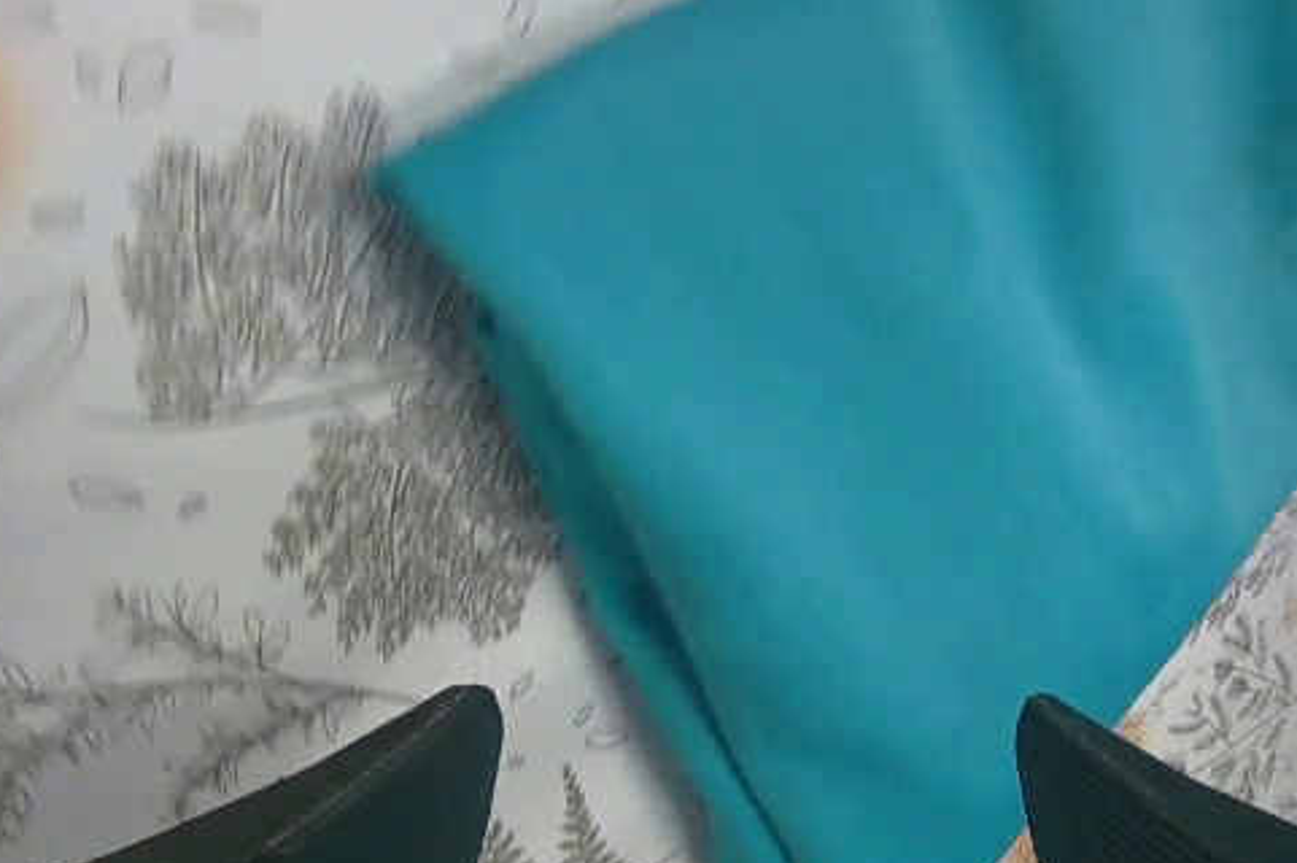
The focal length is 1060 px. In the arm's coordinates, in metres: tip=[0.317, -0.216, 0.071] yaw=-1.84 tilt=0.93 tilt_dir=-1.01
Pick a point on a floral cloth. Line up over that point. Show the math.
Floral cloth: pixel (230, 516)
Spot straight below the gripper: (525, 624)
Error right in the image ≈ -0.047 m
Error up in the image ≈ 0.025 m
Image right, in the arm's axes = (cos(yaw), sin(yaw)) = (cos(-1.84), sin(-1.84)) = (-0.266, -0.964)
Image up, in the arm's axes = (-sin(yaw), cos(yaw)) = (0.964, -0.266)
Move = error right * image right + error up * image up = -0.047 * (-0.266, -0.964) + 0.025 * (0.964, -0.266) = (0.037, 0.039) m
Goal = tip + move = (0.317, -0.216) + (0.037, 0.039) = (0.354, -0.177) m
Distance to move = sqrt(0.037^2 + 0.039^2) = 0.054 m
Lined up to begin with (within 0.02 m)? 0.054 >= 0.02, so no
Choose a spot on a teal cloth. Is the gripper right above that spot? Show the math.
Teal cloth: pixel (891, 268)
Spot straight below the gripper: (525, 624)
Error right in the image ≈ 0.066 m
Error up in the image ≈ 0.064 m
Image right, in the arm's axes = (cos(yaw), sin(yaw)) = (cos(-1.84), sin(-1.84)) = (-0.266, -0.964)
Image up, in the arm's axes = (-sin(yaw), cos(yaw)) = (0.964, -0.266)
Move = error right * image right + error up * image up = 0.066 * (-0.266, -0.964) + 0.064 * (0.964, -0.266) = (0.044, -0.081) m
Goal = tip + move = (0.317, -0.216) + (0.044, -0.081) = (0.361, -0.297) m
Distance to move = sqrt(0.044^2 + (-0.081)^2) = 0.092 m
Lined up (within 0.02 m)? 0.092 >= 0.02, so no
